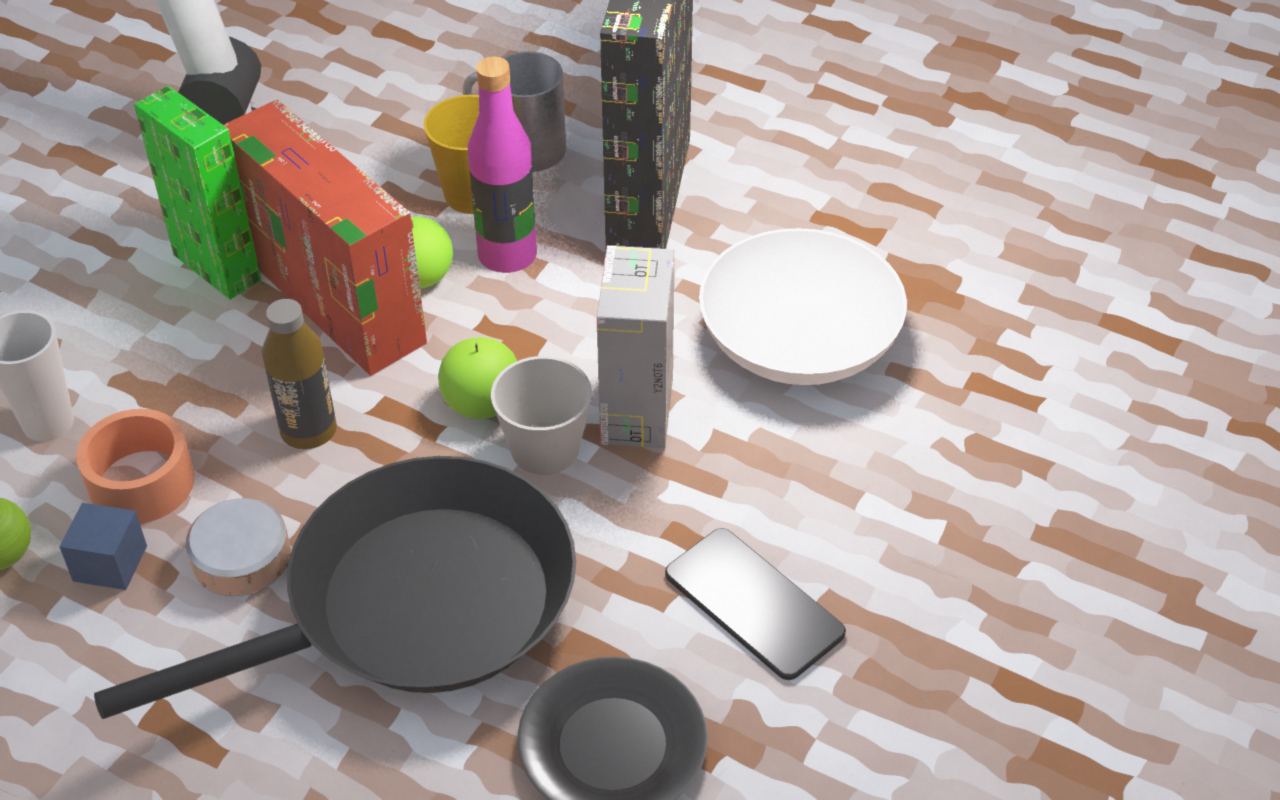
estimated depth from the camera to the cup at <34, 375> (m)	1.60
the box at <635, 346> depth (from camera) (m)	1.57
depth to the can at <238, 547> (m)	1.55
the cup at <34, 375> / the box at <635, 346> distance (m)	0.53
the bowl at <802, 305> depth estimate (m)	1.78
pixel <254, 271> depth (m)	1.80
